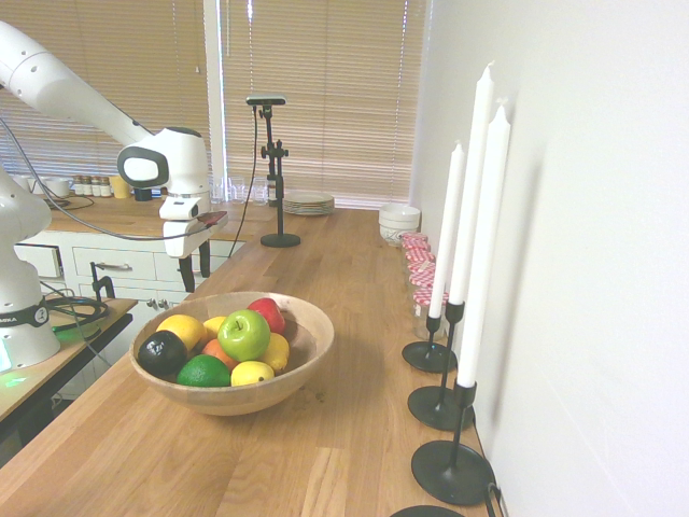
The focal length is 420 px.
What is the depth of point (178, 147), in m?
0.849
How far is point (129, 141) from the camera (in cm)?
95.4
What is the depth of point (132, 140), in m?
0.954
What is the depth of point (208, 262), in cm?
101.9
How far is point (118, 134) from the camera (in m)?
0.944
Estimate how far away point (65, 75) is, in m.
0.821
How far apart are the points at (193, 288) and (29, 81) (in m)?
0.496
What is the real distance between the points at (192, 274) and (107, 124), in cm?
37.9
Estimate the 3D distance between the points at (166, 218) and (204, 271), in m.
0.208
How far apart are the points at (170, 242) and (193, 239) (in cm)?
6.0
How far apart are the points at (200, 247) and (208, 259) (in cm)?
3.4
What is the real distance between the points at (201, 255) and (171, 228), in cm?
16.9
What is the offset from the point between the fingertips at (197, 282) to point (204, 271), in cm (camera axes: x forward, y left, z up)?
3.4, -0.4, 2.4
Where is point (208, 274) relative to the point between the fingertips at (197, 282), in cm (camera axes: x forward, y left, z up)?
3.5, -1.4, 1.9
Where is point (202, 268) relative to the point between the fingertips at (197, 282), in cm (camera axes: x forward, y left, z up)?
3.2, -0.2, 3.2
